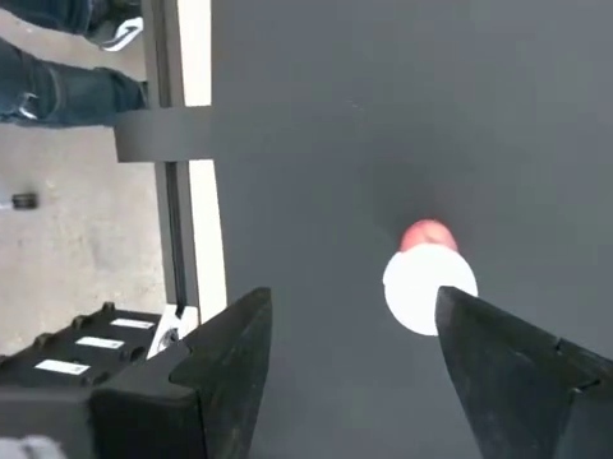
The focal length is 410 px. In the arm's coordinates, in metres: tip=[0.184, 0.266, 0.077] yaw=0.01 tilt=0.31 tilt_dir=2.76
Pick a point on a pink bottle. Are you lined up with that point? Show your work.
Pink bottle: pixel (427, 283)
Where the gripper would land: (389, 230)
Error right in the image ~ 0.018 m
Error up in the image ~ 0.000 m
Image right, in the arm's axes = (cos(yaw), sin(yaw)) = (cos(0.01), sin(0.01)) = (1.000, 0.010)
Image up, in the arm's axes = (-sin(yaw), cos(yaw)) = (-0.010, 1.000)
Move = error right * image right + error up * image up = 0.018 * (1.000, 0.010) + 0.000 * (-0.010, 1.000) = (0.018, 0.000) m
Goal = tip + move = (0.184, 0.266) + (0.018, 0.000) = (0.202, 0.266) m
Length of the move = sqrt(0.018**2 + 0.000**2) = 0.018 m
Lined up (within 0.02 m)? 0.018 < 0.02, so yes
